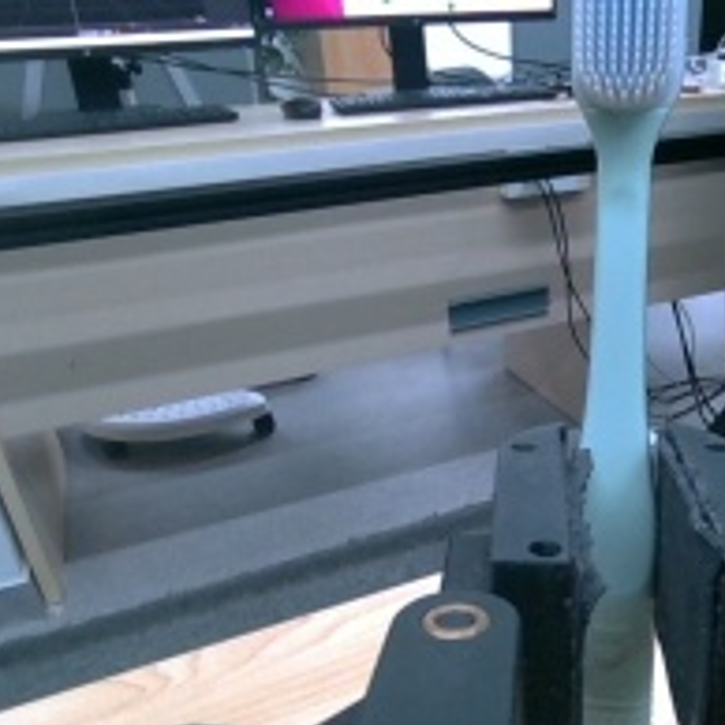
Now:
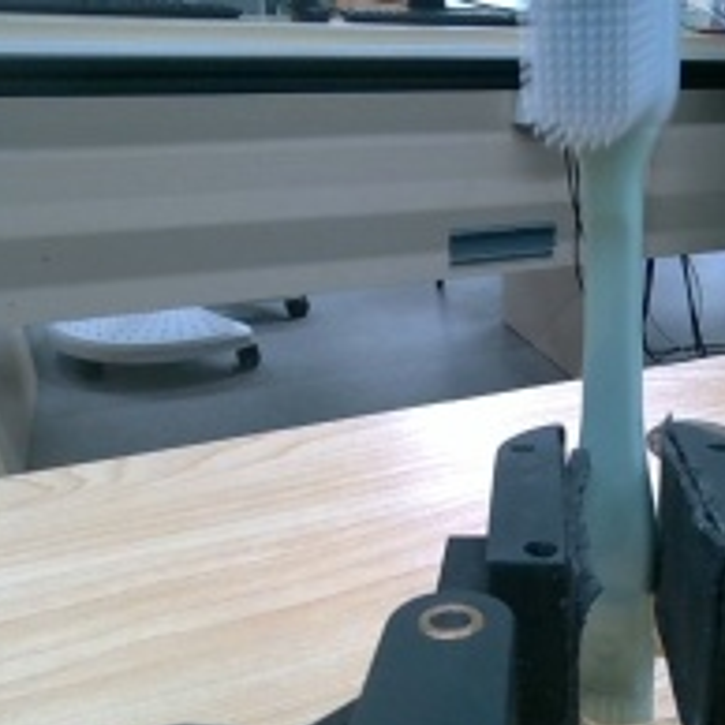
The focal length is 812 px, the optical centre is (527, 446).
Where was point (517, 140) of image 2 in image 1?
[506, 211]
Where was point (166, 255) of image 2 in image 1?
[184, 351]
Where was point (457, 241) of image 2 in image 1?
[456, 310]
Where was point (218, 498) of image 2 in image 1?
[279, 690]
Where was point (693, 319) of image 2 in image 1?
[686, 358]
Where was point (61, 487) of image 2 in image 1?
[151, 688]
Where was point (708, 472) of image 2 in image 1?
on the gripper
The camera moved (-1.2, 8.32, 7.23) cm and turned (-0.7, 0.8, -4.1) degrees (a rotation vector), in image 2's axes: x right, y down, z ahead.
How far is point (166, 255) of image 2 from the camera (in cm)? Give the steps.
Match in image 1: (184, 351)
Lens distortion: small
Corrected for the turn = (184, 351) rotated by (0.7, -0.8, 4.1) degrees = (178, 315)
Disparity in y = 315 − 255 = 60 px
Pixels from centre = 315 − 446 = -131 px
Depth = (focal length × move down − pixels from centre × move ahead) / disparity = (812 × 8.32 − (-131) × 7.23) / 60 = (6755.84 − (-947.13)) / 60 = 7702.97 / 60 = 128.4 cm
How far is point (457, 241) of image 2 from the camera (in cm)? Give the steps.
Match in image 1: (456, 310)
Lens distortion: small
Corrected for the turn = (456, 310) rotated by (0.7, -0.8, 4.1) degrees = (455, 294)
Disparity in y = 294 − 241 = 53 px
Pixels from centre = 294 − 446 = -152 px
Depth = (focal length × move down − pixels from centre × move ahead) / disparity = (812 × 8.32 − (-152) × 7.23) / 53 = (6755.84 − (-1098.96)) / 53 = 7854.8 / 53 = 148.2 cm
